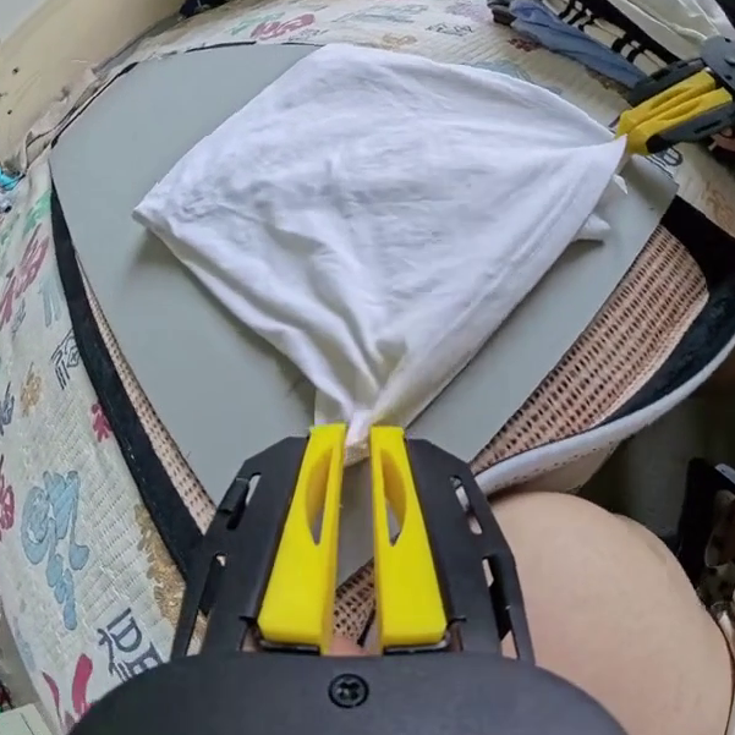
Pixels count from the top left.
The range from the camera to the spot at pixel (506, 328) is 0.318 m.
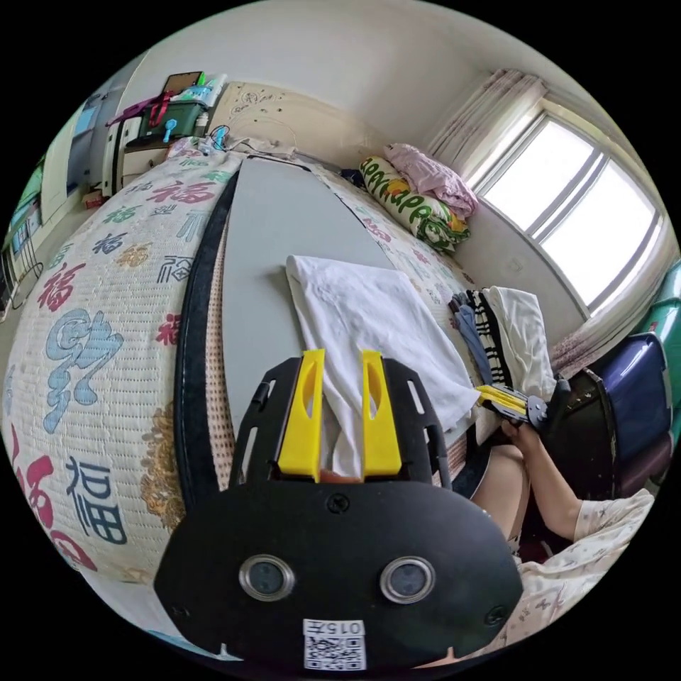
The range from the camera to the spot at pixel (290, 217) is 0.693 m.
